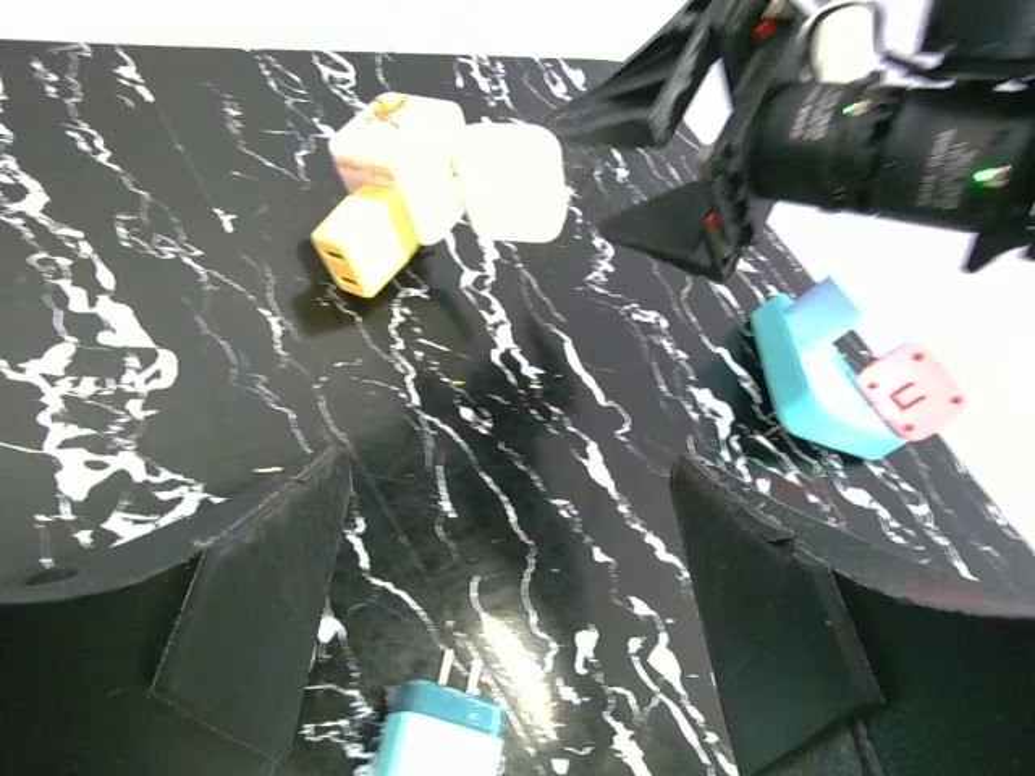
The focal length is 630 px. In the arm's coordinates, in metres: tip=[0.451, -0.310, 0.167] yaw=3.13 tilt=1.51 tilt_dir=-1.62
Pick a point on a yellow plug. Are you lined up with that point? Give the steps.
Yellow plug: at (364, 243)
Spot straight below the gripper: (344, 634)
Offset right in the image ≈ -0.031 m (measured in the arm's xy plane; from this camera angle, the point appears right of the landing spot)
Offset up in the image ≈ 0.177 m
Image right, in the arm's axes = (cos(yaw), sin(yaw)) = (cos(3.13), sin(3.13)) = (-1.000, 0.012)
Image up, in the arm's axes = (-sin(yaw), cos(yaw)) = (-0.012, -1.000)
Move = offset right × image right + offset up × image up = -0.031 × (-1.000, 0.012) + 0.177 × (-0.012, -1.000) = (0.029, -0.177) m
Goal = tip + move = (0.451, -0.310) + (0.029, -0.177) = (0.480, -0.487) m
Length of the move = √(0.029² + (-0.177)²) = 0.179 m
Lined up (within 0.02 m)? 0.179 ≥ 0.02, so no
